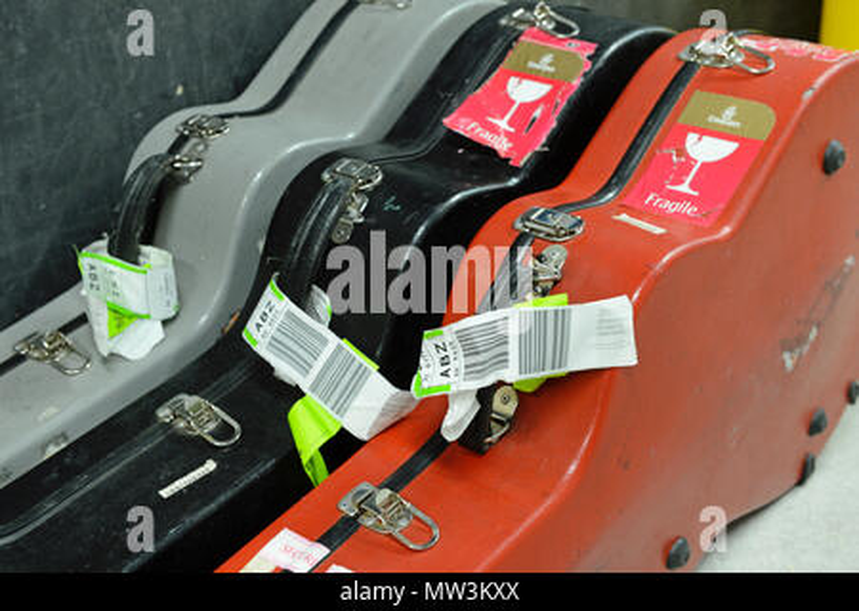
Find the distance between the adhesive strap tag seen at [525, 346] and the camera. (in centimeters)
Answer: 118.0 centimeters
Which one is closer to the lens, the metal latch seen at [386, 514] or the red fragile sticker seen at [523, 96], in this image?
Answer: The metal latch
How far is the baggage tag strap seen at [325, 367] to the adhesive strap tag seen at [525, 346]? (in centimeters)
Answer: 19.1 centimeters
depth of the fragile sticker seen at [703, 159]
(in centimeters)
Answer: 130.9 centimeters
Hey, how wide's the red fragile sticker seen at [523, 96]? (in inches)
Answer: 2.7 inches
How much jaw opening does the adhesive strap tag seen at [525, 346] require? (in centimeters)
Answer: 5.2 centimeters
